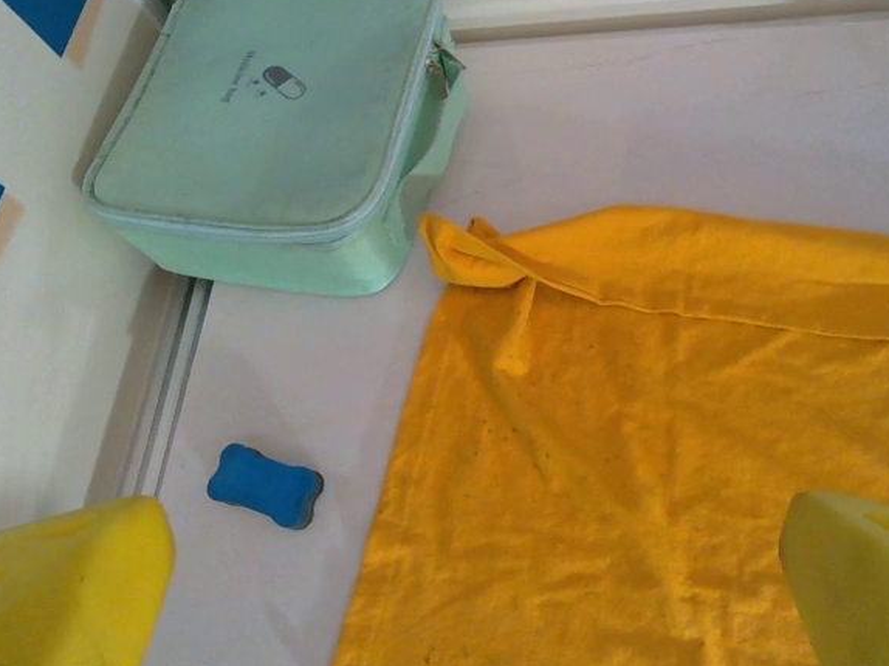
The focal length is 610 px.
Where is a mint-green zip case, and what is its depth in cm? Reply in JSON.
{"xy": [278, 99], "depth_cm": 43.0}
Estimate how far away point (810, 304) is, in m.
0.390
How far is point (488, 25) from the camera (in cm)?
54.0
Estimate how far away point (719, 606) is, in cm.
33.2
